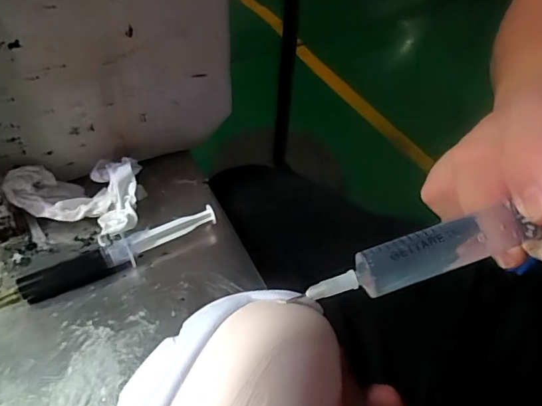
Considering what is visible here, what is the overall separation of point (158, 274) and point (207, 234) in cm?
5.8

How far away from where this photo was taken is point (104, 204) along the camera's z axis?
368mm

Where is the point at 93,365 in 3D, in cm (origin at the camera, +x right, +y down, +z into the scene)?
(-11.3, 10.3, 29.8)

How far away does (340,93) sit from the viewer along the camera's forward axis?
1560 mm

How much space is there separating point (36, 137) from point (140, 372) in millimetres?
271

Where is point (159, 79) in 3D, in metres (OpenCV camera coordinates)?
(-0.090, -0.099, 0.377)

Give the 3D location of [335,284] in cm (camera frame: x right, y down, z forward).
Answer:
(2.3, 2.9, 16.5)

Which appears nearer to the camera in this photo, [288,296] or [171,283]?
[288,296]

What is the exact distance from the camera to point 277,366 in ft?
0.480

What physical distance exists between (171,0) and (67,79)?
0.094 metres

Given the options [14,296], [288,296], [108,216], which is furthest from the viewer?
[108,216]

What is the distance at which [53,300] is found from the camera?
1.081 feet

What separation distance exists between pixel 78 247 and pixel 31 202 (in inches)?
1.96

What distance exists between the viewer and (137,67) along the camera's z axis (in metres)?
0.361

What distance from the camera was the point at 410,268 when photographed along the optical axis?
0.529 ft

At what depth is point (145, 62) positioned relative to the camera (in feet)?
1.188

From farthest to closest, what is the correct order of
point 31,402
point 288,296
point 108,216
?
1. point 108,216
2. point 31,402
3. point 288,296

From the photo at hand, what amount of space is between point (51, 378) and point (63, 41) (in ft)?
0.729

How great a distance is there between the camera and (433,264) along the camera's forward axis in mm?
164

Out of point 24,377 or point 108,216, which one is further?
point 108,216

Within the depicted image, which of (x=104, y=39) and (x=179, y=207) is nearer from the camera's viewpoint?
(x=104, y=39)

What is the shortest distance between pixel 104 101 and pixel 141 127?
1.56 inches

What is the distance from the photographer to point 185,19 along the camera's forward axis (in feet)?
1.157
